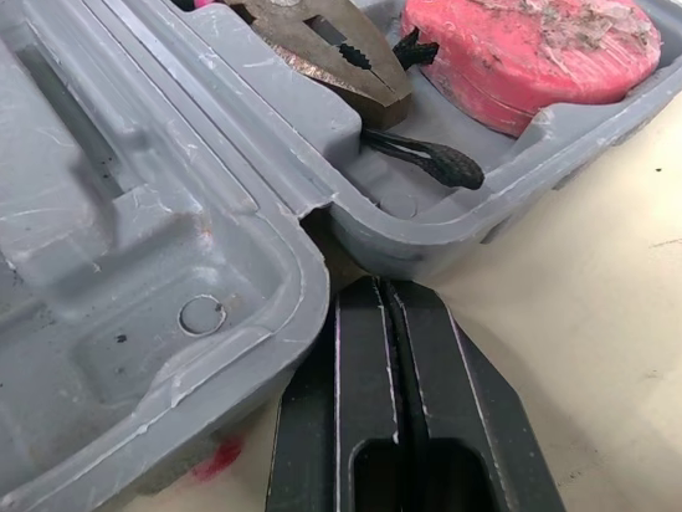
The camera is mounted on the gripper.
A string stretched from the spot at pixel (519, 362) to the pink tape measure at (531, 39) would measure 8 cm.
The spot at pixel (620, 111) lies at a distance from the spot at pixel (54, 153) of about 12 cm.
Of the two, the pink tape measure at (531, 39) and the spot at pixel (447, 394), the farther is the pink tape measure at (531, 39).
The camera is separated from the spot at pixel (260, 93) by 10 cm.
